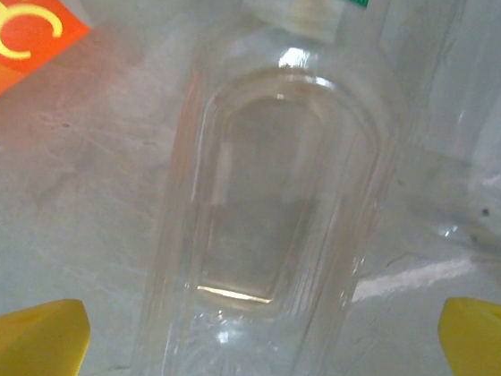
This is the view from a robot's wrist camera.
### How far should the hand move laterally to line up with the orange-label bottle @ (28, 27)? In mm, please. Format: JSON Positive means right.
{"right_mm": -60}

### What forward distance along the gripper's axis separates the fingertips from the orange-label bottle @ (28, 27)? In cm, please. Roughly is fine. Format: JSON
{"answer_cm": 3}

